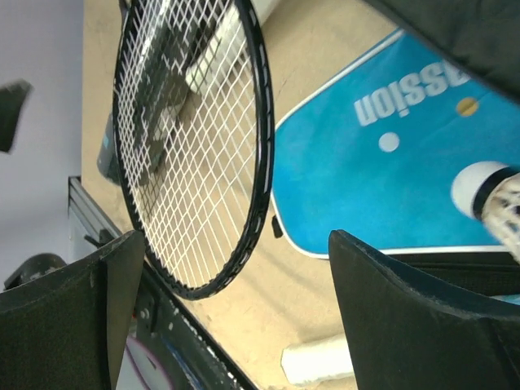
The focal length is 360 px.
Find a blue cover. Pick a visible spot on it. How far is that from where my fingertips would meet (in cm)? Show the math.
Where the fingertips would meet: at (236, 236), depth ~ 15.0 cm
Blue cover: at (402, 121), depth ~ 18.6 cm
Ahead = object depth - fingertip depth = 18.6 - 15.0 = 3.6 cm
Right of the fingertips ~ 8.7 cm
Down from the fingertips ~ -5.7 cm
Distance = sqrt(ahead**2 + right**2 + down**2) = sqrt(3.6**2 + 8.7**2 + (-5.7)**2) = 11.0 cm
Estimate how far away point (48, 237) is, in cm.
75.2
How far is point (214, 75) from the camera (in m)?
0.31
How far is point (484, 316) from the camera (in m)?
0.06
